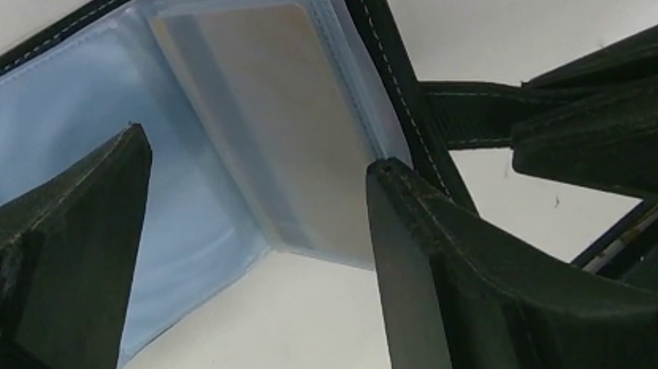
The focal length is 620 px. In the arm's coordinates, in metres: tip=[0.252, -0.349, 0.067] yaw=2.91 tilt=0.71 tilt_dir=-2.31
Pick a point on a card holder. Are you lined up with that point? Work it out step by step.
Card holder: at (256, 57)
Where the gripper would land if lowered straight down: (218, 132)
Error right in the image ~ 0.003 m
Error up in the image ~ 0.026 m
Image right, in the arm's axes = (cos(yaw), sin(yaw)) = (cos(2.91), sin(2.91)) = (-0.973, 0.230)
Image up, in the arm's axes = (-sin(yaw), cos(yaw)) = (-0.230, -0.973)
Move = error right * image right + error up * image up = 0.003 * (-0.973, 0.230) + 0.026 * (-0.230, -0.973) = (-0.009, -0.025) m
Goal = tip + move = (0.252, -0.349) + (-0.009, -0.025) = (0.243, -0.374) m
Distance to move = sqrt((-0.009)**2 + (-0.025)**2) = 0.027 m
Lined up (within 0.02 m)? 0.027 >= 0.02, so no
